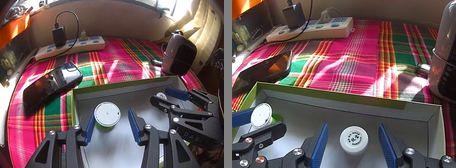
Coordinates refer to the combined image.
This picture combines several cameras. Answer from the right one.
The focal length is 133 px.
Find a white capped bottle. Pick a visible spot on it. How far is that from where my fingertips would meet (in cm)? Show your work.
Where the fingertips would meet: pixel (353, 129), depth ~ 12.9 cm
White capped bottle: pixel (353, 139), depth ~ 11.7 cm
Ahead = object depth - fingertip depth = 11.7 - 12.9 = -1.2 cm
Right of the fingertips ~ 0.0 cm
Down from the fingertips ~ 0.6 cm
Total distance = sqrt(ahead**2 + right**2 + down**2) = sqrt((-1.2)**2 + 0.0**2 + 0.6**2) = 1.3 cm
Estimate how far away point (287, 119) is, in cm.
15.7
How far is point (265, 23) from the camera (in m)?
0.396
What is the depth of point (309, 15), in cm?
29.4
